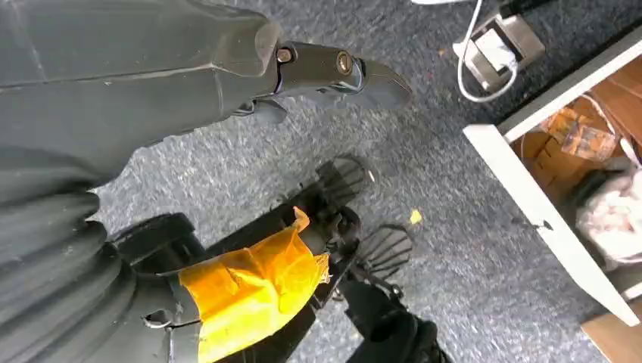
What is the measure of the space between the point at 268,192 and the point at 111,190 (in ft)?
1.46

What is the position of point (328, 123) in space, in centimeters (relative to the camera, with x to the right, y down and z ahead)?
(0.5, -13.2, 72.9)

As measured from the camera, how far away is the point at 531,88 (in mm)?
645

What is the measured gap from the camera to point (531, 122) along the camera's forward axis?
54.5cm

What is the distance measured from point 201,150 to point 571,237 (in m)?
0.79

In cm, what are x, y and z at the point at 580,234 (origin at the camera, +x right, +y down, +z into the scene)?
(48.0, 9.7, 60.5)

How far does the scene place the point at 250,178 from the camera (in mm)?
789

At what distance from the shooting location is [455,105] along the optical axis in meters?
0.68

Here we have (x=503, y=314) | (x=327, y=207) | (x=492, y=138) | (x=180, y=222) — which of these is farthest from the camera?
(x=503, y=314)

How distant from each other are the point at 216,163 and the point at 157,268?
61.0 cm

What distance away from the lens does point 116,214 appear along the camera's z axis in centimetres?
87.5

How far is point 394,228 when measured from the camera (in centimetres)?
74.1

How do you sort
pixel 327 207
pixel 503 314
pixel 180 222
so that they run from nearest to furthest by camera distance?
pixel 180 222, pixel 327 207, pixel 503 314

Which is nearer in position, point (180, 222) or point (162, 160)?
point (180, 222)

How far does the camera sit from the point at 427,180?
0.71 m

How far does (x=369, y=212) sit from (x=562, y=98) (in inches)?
16.57

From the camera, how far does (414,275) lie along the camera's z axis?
76.0 centimetres

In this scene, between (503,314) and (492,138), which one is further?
(503,314)

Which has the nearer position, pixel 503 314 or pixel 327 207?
pixel 327 207

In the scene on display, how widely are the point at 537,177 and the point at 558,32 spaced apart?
283 millimetres

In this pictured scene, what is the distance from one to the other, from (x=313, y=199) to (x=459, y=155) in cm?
47.8

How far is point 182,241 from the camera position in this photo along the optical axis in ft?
0.78

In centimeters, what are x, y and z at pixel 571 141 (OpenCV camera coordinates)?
(48.2, -8.0, 62.9)
